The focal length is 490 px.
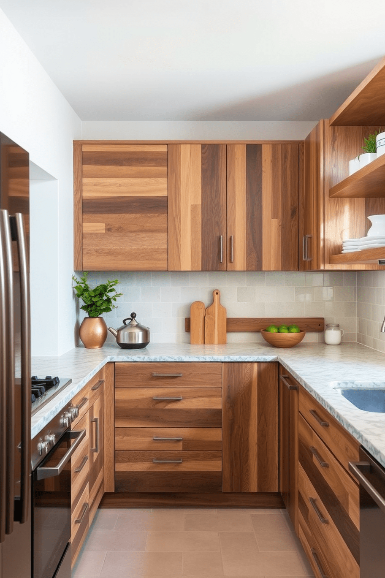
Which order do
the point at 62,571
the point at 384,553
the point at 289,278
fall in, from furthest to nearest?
the point at 289,278
the point at 62,571
the point at 384,553

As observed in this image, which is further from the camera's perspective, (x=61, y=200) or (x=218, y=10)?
(x=61, y=200)

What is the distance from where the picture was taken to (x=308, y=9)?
2061 millimetres

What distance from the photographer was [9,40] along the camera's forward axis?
216 cm

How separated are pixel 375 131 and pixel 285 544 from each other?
237 cm

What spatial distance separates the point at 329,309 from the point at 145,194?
1586mm

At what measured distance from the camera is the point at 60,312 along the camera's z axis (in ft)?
9.77

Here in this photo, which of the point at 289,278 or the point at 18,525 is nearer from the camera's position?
the point at 18,525

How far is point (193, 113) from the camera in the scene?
3.35 m

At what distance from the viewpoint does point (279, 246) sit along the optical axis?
10.7 ft

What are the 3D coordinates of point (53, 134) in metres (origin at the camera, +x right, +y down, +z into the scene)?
(-0.81, -0.90, 2.84)

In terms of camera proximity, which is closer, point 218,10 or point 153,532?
point 218,10

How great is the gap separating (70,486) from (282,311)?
2063mm

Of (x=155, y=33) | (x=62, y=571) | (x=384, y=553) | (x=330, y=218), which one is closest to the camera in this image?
(x=384, y=553)

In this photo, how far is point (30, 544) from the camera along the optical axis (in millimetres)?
1514

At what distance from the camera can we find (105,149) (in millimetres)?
3264

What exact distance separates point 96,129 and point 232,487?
2616 mm

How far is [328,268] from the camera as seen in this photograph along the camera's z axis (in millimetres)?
2933

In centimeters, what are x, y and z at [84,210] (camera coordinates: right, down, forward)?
(-73, -53, 328)

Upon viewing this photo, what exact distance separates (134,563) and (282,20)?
2614mm

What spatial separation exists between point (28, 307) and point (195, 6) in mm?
1547

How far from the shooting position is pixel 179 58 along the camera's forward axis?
251 cm

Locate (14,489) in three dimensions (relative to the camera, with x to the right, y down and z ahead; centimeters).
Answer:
(-43, 48, 116)
